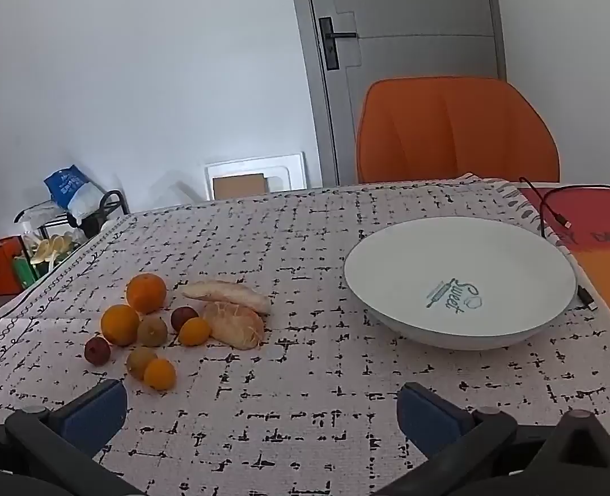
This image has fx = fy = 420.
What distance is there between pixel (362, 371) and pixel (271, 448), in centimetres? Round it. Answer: about 9 cm
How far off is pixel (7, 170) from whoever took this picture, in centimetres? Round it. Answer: about 199 cm
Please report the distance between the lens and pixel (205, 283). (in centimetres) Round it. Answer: about 39 cm
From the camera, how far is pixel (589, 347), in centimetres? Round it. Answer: about 27 cm
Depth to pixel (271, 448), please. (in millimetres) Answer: about 241 mm
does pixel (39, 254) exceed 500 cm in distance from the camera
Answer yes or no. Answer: no
